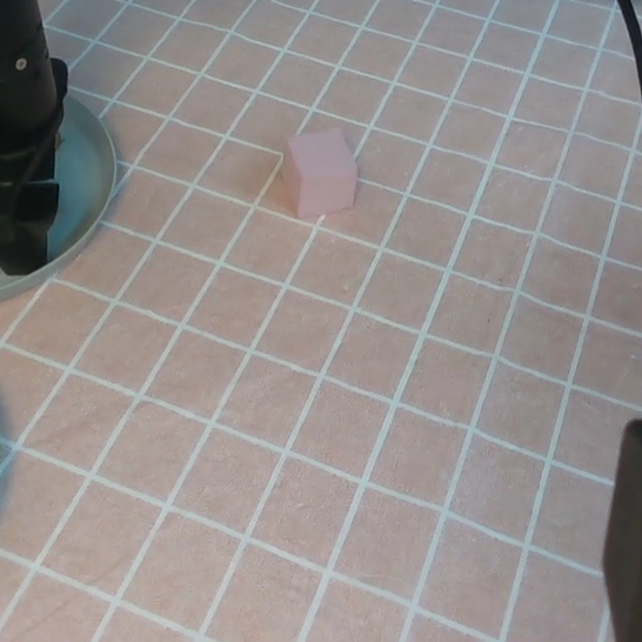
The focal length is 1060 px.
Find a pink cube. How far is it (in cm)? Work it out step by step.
Pixel: (320, 173)
Edges: (308, 133), (331, 211)
Apparent span = √((331 - 308)² + (211 - 133)²) = 81 px
Physical span ≈ 5.0 cm
Depth = focal length · physical span / apparent span = 1060 · 5.0 / 81 = 65.4 cm
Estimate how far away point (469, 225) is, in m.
0.656
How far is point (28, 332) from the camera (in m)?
0.576
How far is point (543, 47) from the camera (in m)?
0.789
